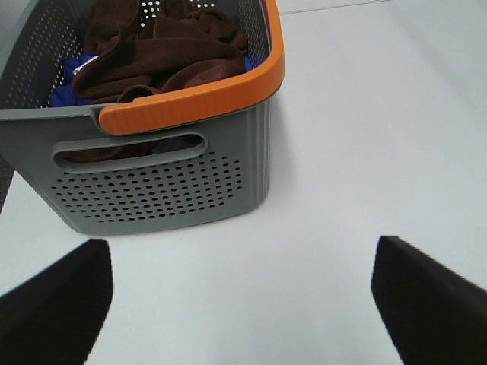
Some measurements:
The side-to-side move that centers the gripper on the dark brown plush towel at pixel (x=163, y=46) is 3.3 inches left.
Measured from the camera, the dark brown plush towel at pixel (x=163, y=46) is 16.9 inches away.
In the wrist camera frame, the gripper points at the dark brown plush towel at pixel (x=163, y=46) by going up.
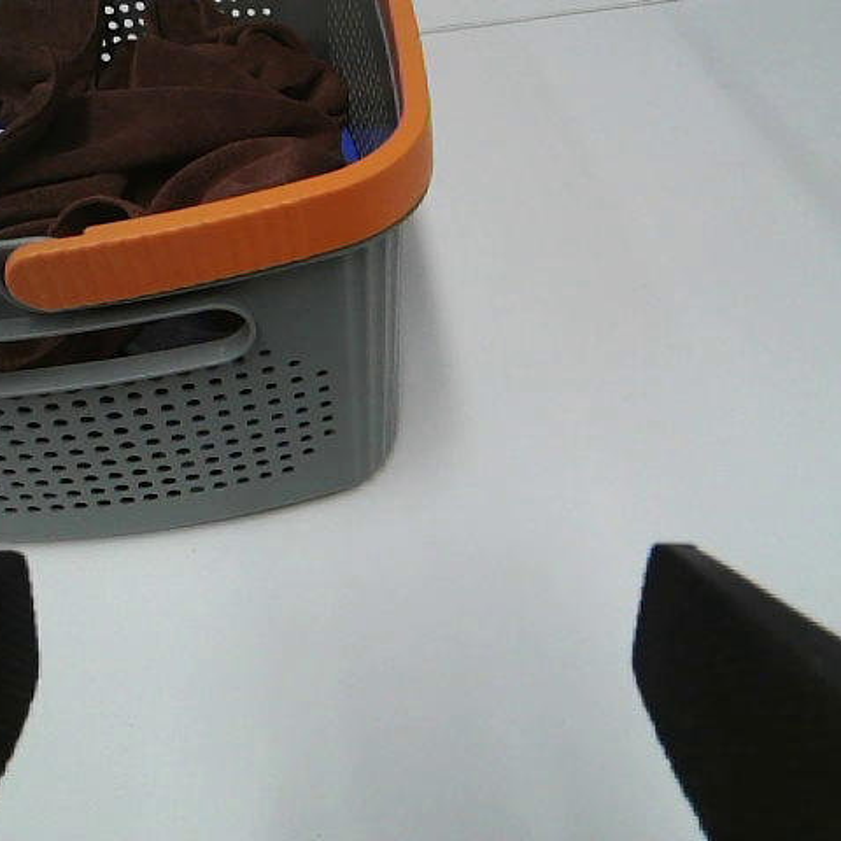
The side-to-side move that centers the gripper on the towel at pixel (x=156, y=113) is 3.3 inches left.
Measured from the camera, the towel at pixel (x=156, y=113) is 16.8 inches away.
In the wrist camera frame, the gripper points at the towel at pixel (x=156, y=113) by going up.
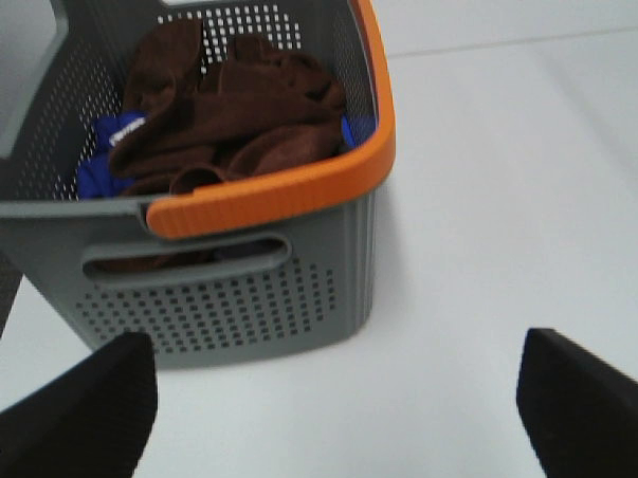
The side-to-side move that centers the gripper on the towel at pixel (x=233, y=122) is 3.2 inches left.
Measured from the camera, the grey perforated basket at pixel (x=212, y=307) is 14.0 inches away.
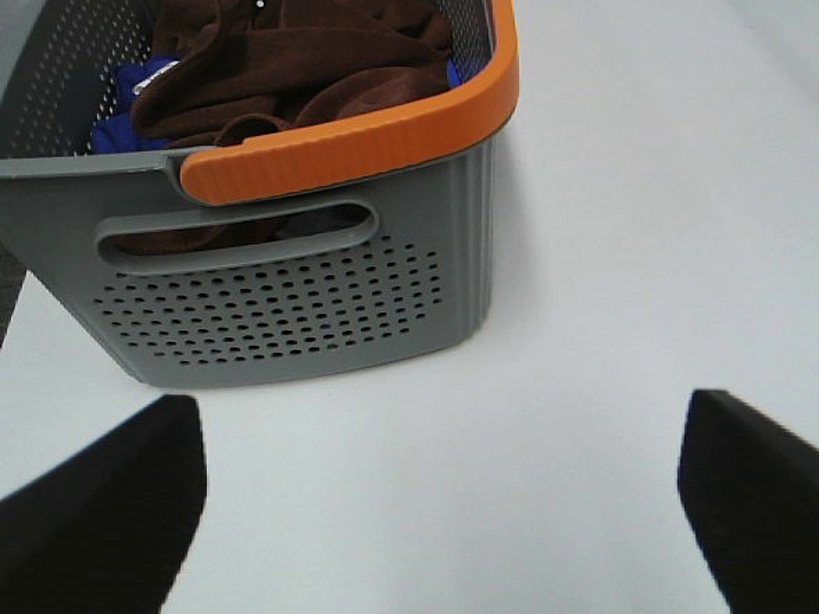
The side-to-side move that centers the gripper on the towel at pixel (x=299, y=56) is 3.3 inches left.
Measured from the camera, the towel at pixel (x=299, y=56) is 16.8 inches away.
